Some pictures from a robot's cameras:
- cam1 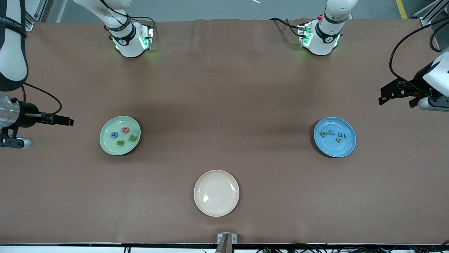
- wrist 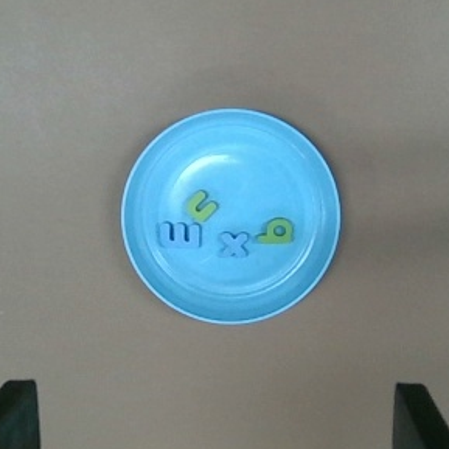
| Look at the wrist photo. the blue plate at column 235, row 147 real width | 20.1 cm |
